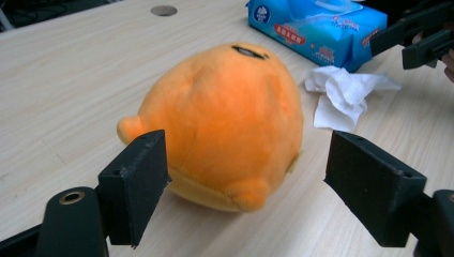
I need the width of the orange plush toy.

About 123mm

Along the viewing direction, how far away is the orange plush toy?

About 135mm

